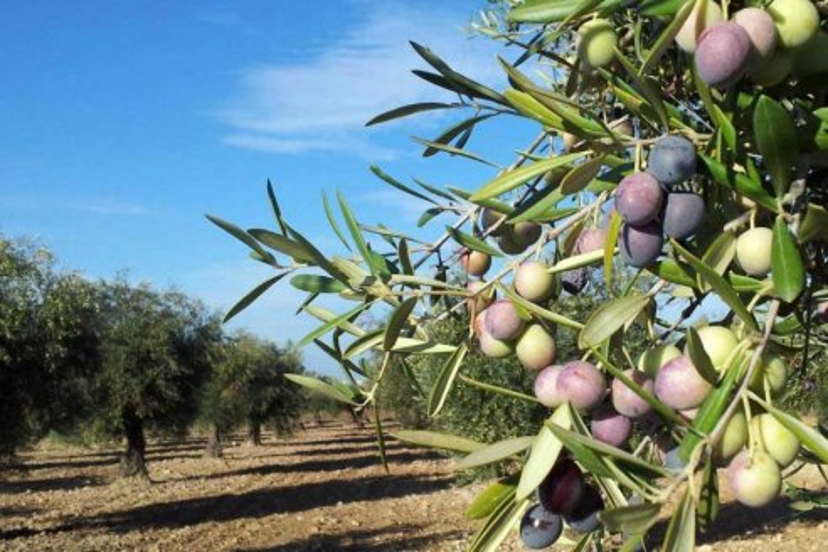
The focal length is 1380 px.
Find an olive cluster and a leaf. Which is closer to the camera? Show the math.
Olive cluster: pixel (658, 202), depth: about 55.0 cm
Leaf: pixel (522, 175), depth: about 61.5 cm
Compare the depths: 55.0 < 61.5
Closer: olive cluster
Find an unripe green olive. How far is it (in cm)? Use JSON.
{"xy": [754, 478], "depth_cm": 51.3}
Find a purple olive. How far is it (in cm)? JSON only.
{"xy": [638, 197], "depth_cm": 54.8}
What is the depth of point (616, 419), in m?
0.575
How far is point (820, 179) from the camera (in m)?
0.608
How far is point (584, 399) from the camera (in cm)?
56.6
